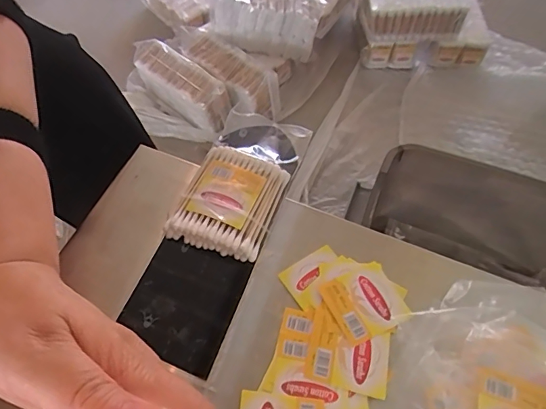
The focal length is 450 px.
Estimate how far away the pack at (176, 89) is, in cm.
91.5
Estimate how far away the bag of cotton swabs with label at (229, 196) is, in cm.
30.9
